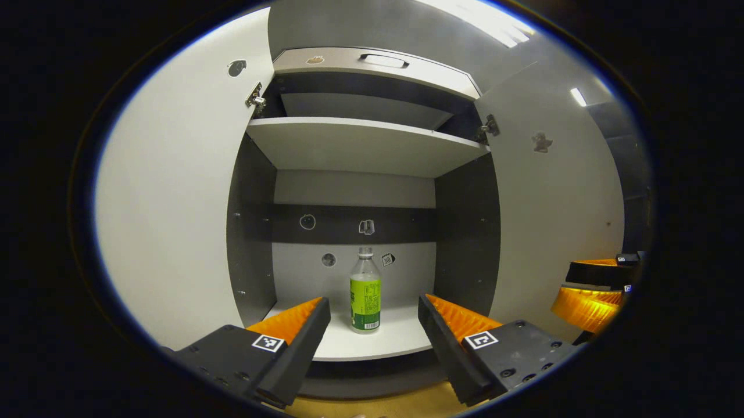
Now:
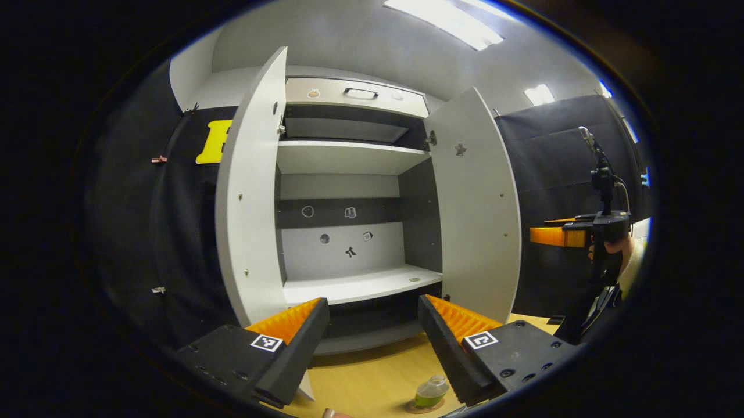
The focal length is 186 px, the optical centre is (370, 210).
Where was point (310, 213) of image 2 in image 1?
[311, 225]
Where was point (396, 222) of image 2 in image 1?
[428, 242]
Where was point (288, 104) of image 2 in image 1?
[278, 74]
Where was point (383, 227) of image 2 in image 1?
[411, 249]
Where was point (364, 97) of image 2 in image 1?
[389, 65]
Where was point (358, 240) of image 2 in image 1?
[375, 264]
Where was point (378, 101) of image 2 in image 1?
[408, 70]
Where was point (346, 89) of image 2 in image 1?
[363, 55]
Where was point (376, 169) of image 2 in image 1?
[407, 167]
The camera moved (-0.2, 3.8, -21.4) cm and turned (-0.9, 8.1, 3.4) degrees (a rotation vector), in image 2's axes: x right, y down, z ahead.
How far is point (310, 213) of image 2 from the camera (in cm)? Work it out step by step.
In image 1: (311, 225)
Lens distortion: small
Corrected for the turn = (311, 225) rotated by (0.9, -8.1, -3.4) degrees = (282, 227)
Shift in x = 282 - 310 = -28 px
Pixels from centre = 282 - 370 = -88 px
Depth = (focal length × move right - pixels from centre × move ahead) / shift = (186 × (-0.2) - (-88) × (-21.4)) / (-28) = (-37.2 - 1883.2) / (-28) = -1920.4 / (-28) = 68.6 cm
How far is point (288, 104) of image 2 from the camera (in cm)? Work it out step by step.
In image 1: (278, 74)
Lens distortion: too large to triangulate
Depth by eye ≈ 43.9 cm
